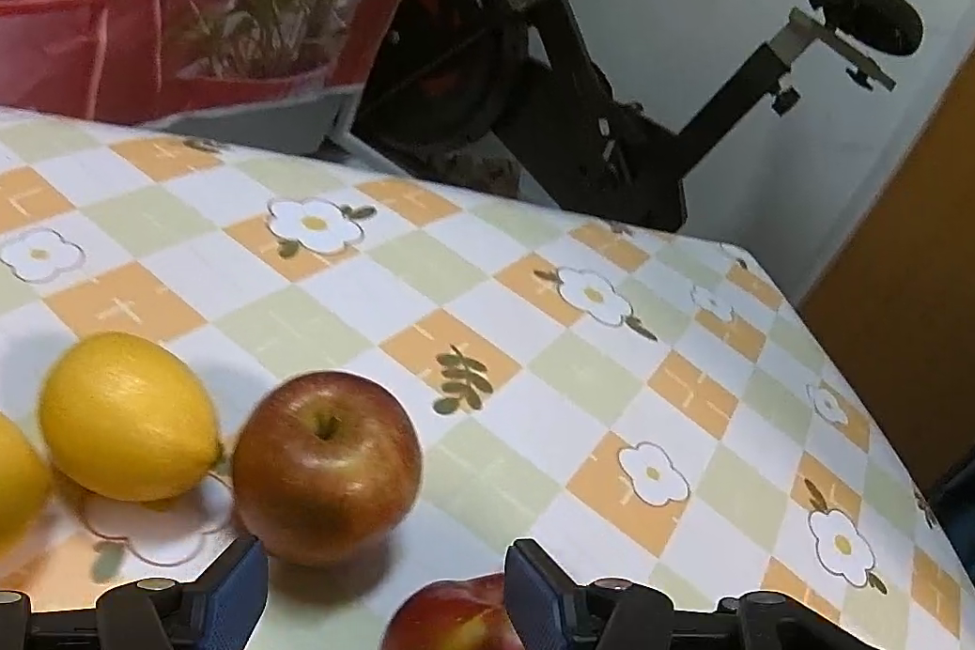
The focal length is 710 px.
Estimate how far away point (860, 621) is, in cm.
30.0
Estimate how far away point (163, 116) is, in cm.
97.0
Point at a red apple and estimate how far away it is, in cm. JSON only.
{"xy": [328, 454], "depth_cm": 21.2}
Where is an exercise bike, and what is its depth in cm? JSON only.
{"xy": [457, 76], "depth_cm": 125.6}
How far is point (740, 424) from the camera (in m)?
0.39
